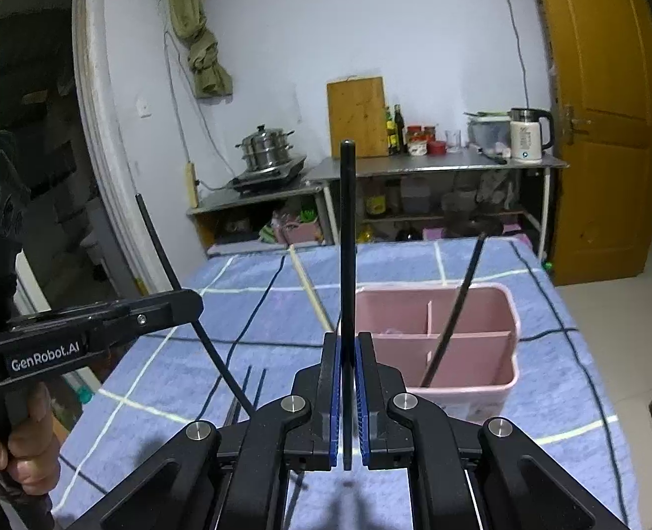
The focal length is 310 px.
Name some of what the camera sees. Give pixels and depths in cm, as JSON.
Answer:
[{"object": "blue checked tabletop", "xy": [560, 380], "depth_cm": 26.4}]

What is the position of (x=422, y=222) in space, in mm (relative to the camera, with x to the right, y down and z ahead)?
(519, -231, 1593)

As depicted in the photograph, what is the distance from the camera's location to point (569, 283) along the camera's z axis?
132.5 centimetres

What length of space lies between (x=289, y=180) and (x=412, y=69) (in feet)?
2.895

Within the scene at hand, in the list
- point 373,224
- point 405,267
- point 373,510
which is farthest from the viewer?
point 373,224

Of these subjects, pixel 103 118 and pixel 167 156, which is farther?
pixel 167 156

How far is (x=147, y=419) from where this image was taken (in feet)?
1.139

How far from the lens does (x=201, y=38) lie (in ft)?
4.331

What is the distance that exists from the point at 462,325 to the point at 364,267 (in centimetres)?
32.4

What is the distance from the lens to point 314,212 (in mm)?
1409

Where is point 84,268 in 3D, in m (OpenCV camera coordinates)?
(-2.752, 0.037, 2.670)

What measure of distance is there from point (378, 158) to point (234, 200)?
2.423 ft

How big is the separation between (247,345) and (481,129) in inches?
55.64

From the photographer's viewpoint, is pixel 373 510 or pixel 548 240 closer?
pixel 373 510

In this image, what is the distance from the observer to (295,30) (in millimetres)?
1328

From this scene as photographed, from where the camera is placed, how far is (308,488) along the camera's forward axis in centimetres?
24.5

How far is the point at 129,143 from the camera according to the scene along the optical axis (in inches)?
42.61

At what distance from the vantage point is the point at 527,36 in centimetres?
102.7
